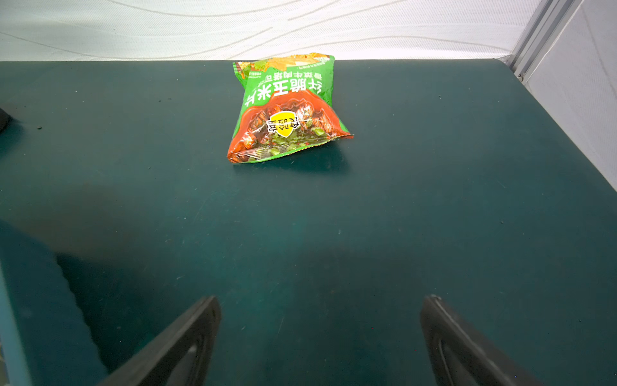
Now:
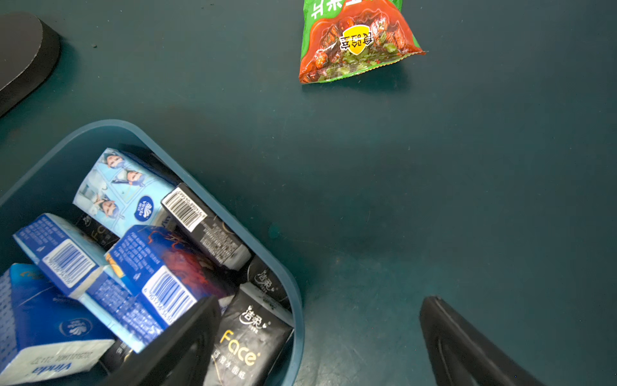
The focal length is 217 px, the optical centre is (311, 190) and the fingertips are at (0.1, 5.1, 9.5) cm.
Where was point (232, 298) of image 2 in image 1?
out of view
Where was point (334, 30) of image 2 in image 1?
[262, 115]
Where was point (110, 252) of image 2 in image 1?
out of view
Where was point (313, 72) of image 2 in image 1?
[242, 152]
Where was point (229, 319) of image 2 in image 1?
out of view
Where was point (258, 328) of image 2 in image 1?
out of view
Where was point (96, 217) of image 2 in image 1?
out of view
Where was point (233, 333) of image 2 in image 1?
out of view
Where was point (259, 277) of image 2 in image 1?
out of view
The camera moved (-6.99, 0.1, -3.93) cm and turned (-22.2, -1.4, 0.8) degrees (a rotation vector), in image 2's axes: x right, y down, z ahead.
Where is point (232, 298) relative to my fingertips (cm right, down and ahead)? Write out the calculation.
Match in image 1: out of view, so can't triangulate
Depth ≈ 16.1 cm
Right of the camera ≈ -5.8 cm
Down from the camera ≈ 7.5 cm
Offset = (right, down, depth) − fingertips = (-5.8, 7.5, 16.1) − (0.1, 5.1, 9.5) = (-5.9, 2.4, 6.6) cm
If I closed now, would that point be between the fingertips? no
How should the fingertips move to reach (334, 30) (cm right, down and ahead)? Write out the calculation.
Match in image 1: (262, 115)
Lens distortion: small
Without the rotation = (262, 115) rotated by (22.2, 1.4, -0.8) degrees = (254, 1)
Parallax in x = 254 − 334 = -80 px
Pixels from centre = 254 − 311 = -57 px
Depth = (focal length × move right − pixels from centre × move ahead) / parallax = (217 × (-6.99) − (-57) × (-3.93)) / (-80) = (-1516.83 − 224.01) / (-80) = -1740.84 / (-80) = 21.8 cm
Right of the camera ≈ 2.3 cm
Down from the camera ≈ -15.0 cm
Offset = (right, down, depth) − fingertips = (2.3, -15.0, 21.8) − (0.1, 5.1, 9.5) = (2.2, -20.1, 12.3) cm
If I closed now, would that point be between the fingertips? no
